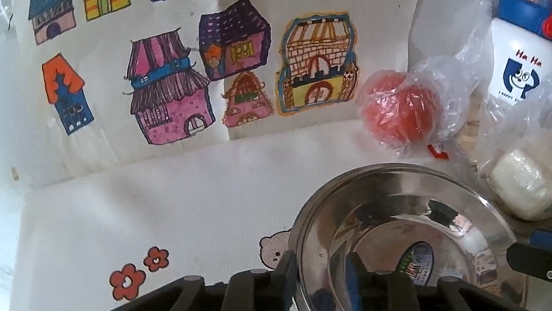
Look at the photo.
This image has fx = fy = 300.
Q1. In the real world, how wide is the red ball at (x=400, y=109)? Tell me briefly.
A1. Roughly 3.1 inches.

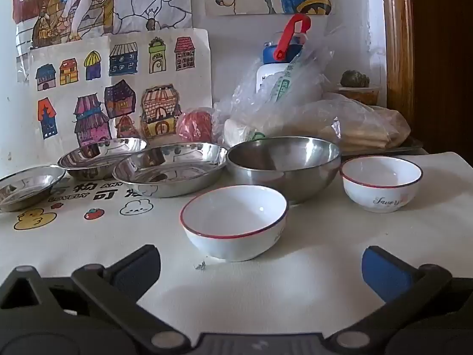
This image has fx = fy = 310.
Q2. In the real world, how wide is the small white bowl at (x=235, y=222)? Tell me briefly.
A2. Roughly 3.3 inches.

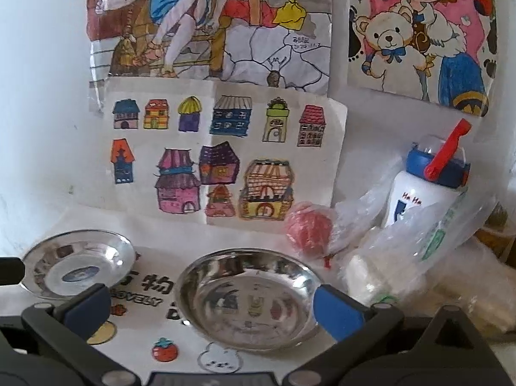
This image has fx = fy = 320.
Q3. In the real world, how wide is the house drawing at (x=230, y=111)? Tell me briefly.
A3. Roughly 2.2 inches.

